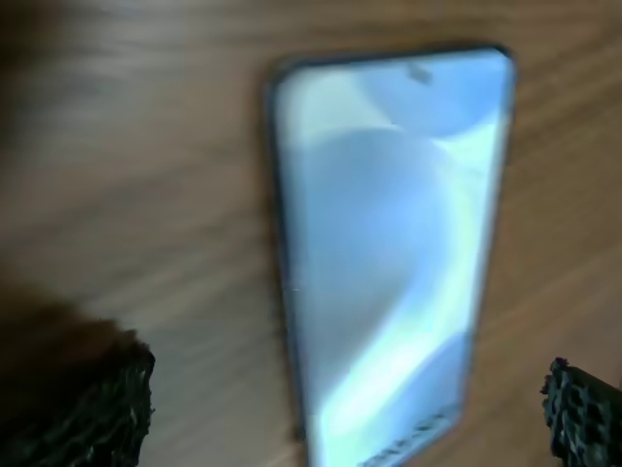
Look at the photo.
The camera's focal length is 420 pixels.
Looking at the spot at x=4, y=61 and the spot at x=175, y=435, the one further back is the spot at x=175, y=435.
The distance between the camera and the spot at x=128, y=35 comes out to 7.4 cm.
The depth of the spot at x=480, y=218 is 13.3 cm.
Measured in 3D, the distance from the spot at x=4, y=61 to the spot at x=480, y=218 is 12.2 cm.
The distance from the spot at x=220, y=96 to the spot at x=272, y=326 is 6.1 cm.
Comparing the spot at x=272, y=326 and the spot at x=220, y=96, the smaller distance from the camera belongs to the spot at x=220, y=96.
